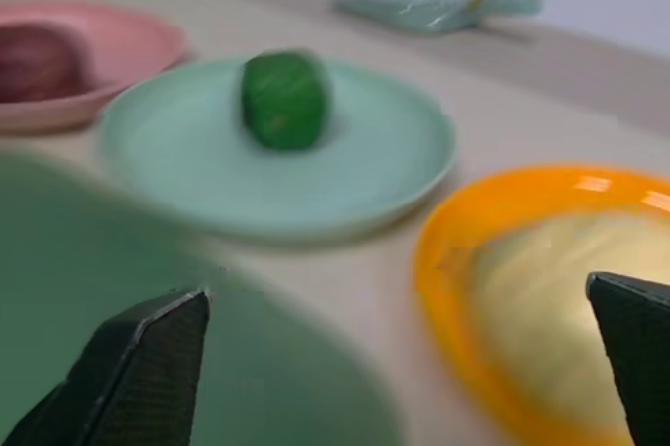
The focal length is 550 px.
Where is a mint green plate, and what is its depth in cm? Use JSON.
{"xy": [176, 144], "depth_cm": 31.1}
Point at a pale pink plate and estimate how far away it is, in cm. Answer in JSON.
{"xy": [133, 47], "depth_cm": 39.8}
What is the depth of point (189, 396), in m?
0.087
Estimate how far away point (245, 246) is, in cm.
24.8
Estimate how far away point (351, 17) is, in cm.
52.0
